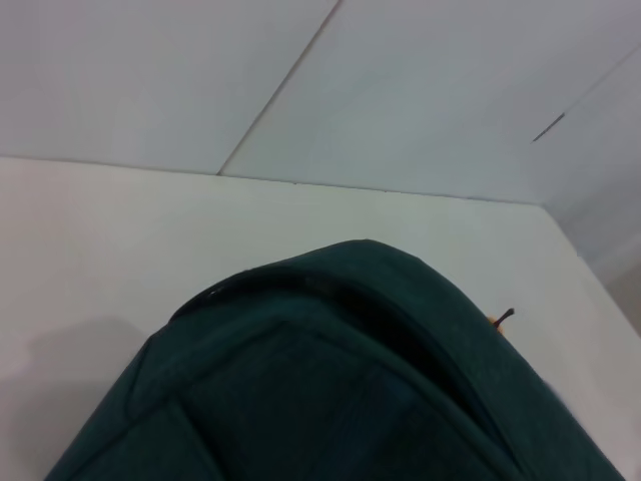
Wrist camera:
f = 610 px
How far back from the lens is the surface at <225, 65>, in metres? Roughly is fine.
0.41 metres
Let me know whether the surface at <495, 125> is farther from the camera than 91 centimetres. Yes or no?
no
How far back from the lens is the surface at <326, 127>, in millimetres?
517 millimetres
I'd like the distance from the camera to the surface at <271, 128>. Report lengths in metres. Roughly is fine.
0.49 metres
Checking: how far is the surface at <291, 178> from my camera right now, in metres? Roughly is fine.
0.56 metres
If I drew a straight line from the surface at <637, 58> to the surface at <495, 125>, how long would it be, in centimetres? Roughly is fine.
17 centimetres
